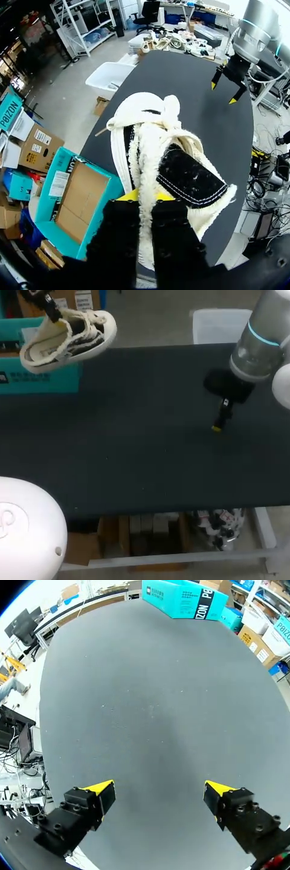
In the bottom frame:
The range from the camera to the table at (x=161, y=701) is 8.8 in.
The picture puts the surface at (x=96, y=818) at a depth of 2.3 in.
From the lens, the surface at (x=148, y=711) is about 8.6 in away.
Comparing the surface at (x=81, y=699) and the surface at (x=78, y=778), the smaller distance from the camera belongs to the surface at (x=78, y=778).
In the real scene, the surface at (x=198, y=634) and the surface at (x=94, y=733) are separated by 15.3 in, point to point.
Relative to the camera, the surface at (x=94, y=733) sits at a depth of 8.3 in.
